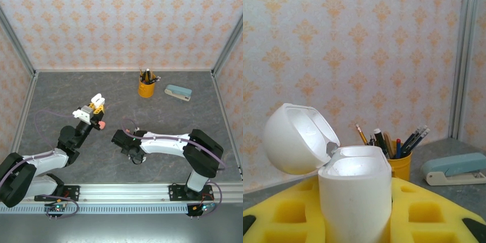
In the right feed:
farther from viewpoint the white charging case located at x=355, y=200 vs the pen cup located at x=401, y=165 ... pen cup
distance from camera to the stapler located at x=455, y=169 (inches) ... 21
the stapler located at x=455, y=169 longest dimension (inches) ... 6
